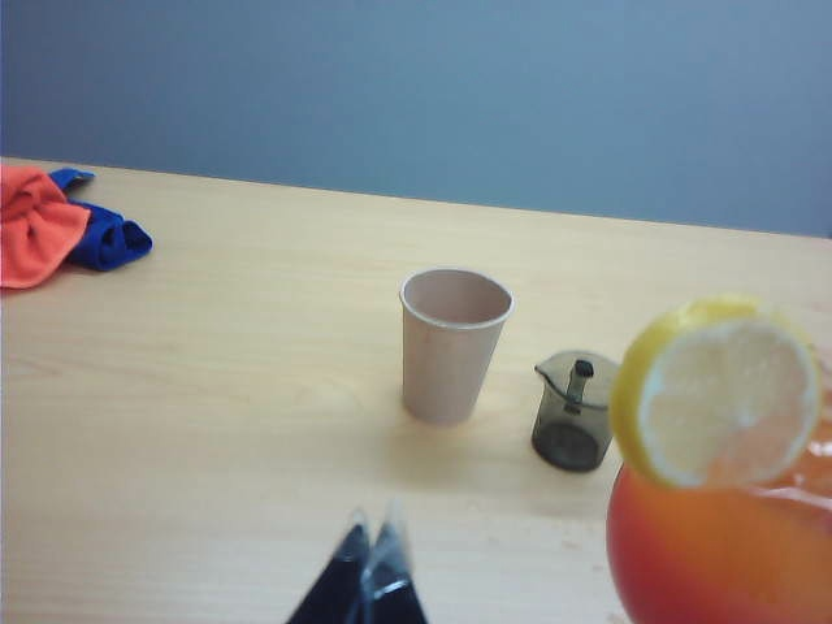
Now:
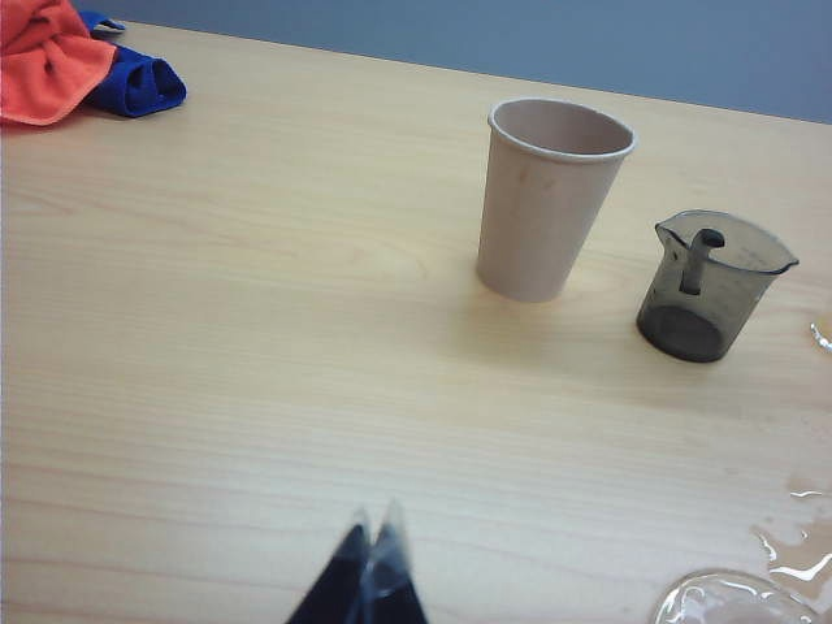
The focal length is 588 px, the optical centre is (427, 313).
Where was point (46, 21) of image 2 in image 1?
[28, 194]
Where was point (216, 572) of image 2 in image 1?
out of view
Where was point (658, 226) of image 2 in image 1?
[537, 368]
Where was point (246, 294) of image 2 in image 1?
[209, 440]
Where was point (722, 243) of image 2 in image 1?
[591, 374]
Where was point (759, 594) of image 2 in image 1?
out of view
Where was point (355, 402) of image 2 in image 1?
[299, 534]
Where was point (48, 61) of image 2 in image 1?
[31, 229]
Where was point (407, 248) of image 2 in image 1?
[345, 384]
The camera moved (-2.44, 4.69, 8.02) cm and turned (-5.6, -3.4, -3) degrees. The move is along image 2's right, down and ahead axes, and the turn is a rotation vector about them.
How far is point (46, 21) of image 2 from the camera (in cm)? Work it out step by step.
In image 1: (28, 194)
Lens distortion: small
Without the rotation = (28, 194) rotated by (5.6, 3.4, 3) degrees = (76, 119)
Disparity in y = 119 − 21 = 98 px
Pixels from centre = 119 − 313 = -194 px
Depth = (focal length × move down − pixels from centre × move ahead) / disparity = (588 × 4.69 − (-194) × 8.02) / 98 = (2757.72 − (-1555.88)) / 98 = 4313.6 / 98 = 44.0 cm
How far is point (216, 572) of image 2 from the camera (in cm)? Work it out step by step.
In image 1: out of view, so can't triangulate
Depth by eye ≈ 19.7 cm
